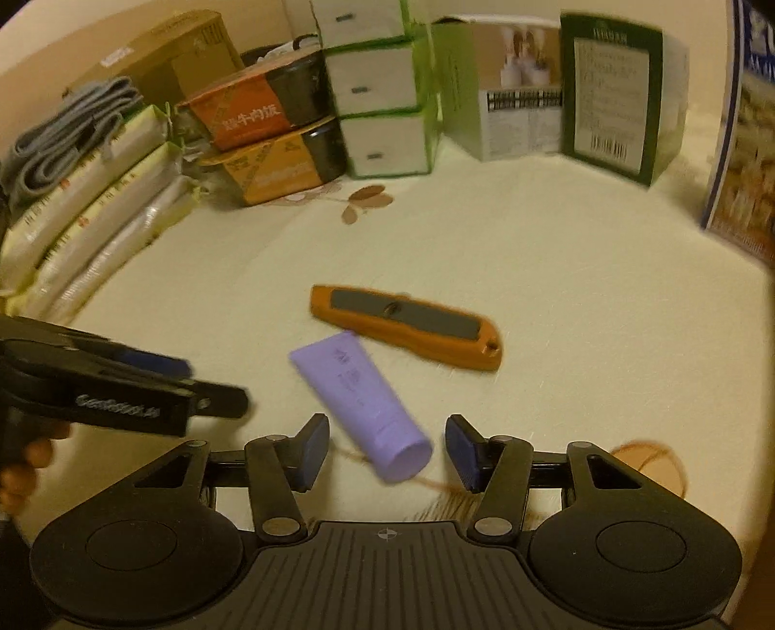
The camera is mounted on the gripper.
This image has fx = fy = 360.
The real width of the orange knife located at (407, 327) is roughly 3.2 cm.
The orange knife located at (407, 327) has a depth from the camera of 21.3 cm.
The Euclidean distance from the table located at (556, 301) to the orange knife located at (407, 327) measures 10.9 cm.
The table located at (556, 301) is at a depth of 23.1 cm.
